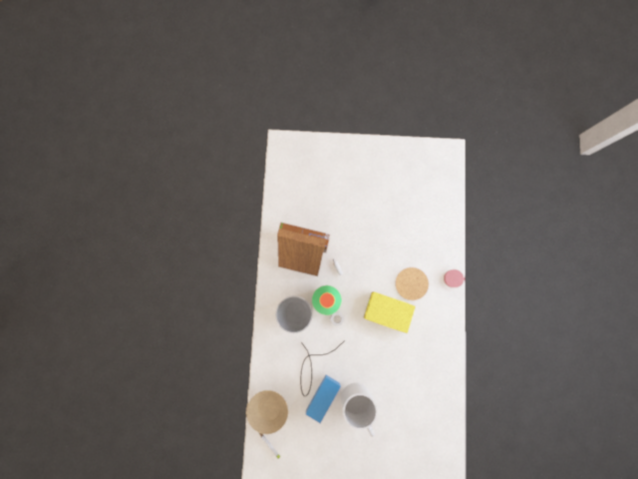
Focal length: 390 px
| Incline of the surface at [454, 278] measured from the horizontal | 0° |
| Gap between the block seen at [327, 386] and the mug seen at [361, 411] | 0.015 m |
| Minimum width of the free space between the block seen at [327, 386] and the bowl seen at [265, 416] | 0.041 m |
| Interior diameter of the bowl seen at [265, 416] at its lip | 0.099 m |
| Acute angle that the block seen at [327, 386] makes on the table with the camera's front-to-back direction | 31° |
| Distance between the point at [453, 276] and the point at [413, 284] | 0.103 m |
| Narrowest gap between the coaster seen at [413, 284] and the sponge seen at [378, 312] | 0.009 m |
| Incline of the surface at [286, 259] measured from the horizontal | 70° |
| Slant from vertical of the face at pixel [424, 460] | 90° |
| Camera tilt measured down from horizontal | 82° |
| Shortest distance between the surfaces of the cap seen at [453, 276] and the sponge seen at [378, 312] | 0.104 m |
